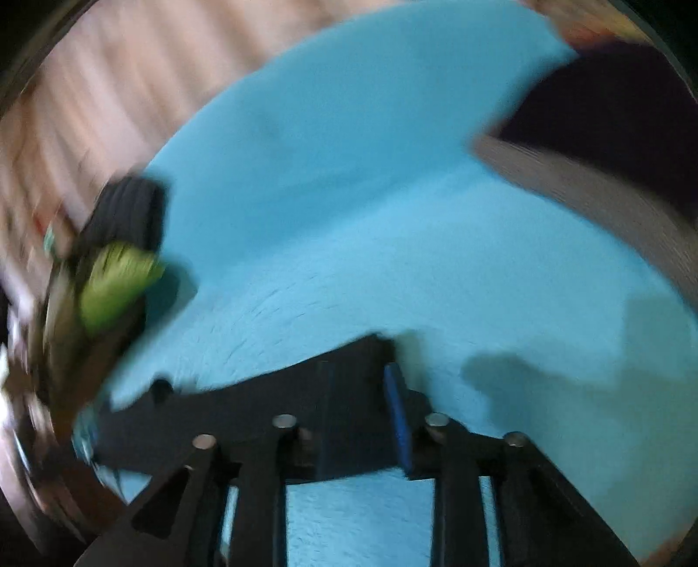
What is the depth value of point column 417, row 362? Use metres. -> 0.208 metres
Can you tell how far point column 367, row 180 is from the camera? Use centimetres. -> 53.1 centimetres
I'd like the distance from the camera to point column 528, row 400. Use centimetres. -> 14.1 centimetres
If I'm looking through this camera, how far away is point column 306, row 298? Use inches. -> 14.5 inches
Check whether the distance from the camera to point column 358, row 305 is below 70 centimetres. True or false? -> true
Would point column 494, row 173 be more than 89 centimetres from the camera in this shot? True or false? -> false
